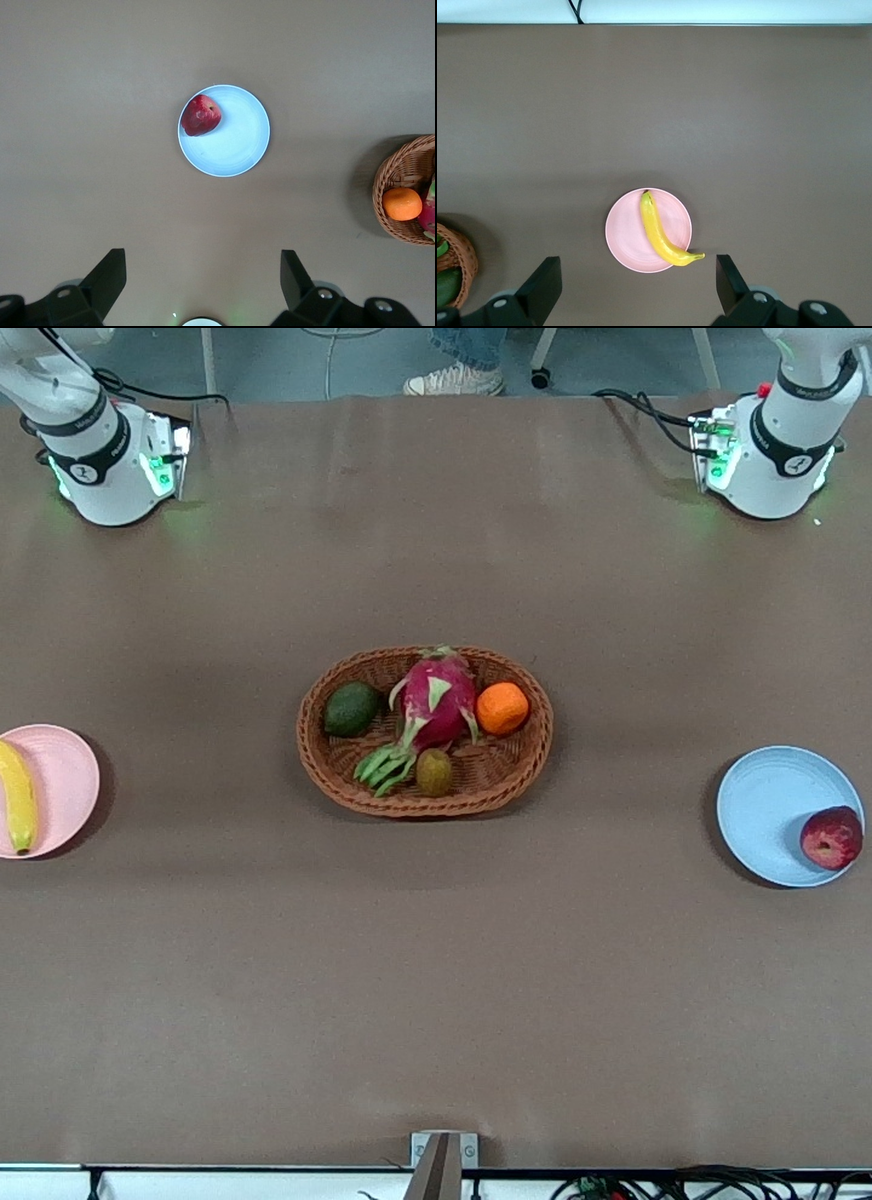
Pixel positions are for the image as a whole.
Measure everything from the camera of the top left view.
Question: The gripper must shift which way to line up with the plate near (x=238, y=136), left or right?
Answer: Right.

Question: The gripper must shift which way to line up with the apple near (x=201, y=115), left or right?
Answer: Left.

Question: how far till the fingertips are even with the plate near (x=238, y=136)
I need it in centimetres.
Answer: Approximately 43.5 cm.

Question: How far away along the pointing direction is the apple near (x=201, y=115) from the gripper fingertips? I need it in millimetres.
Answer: Approximately 373 mm.

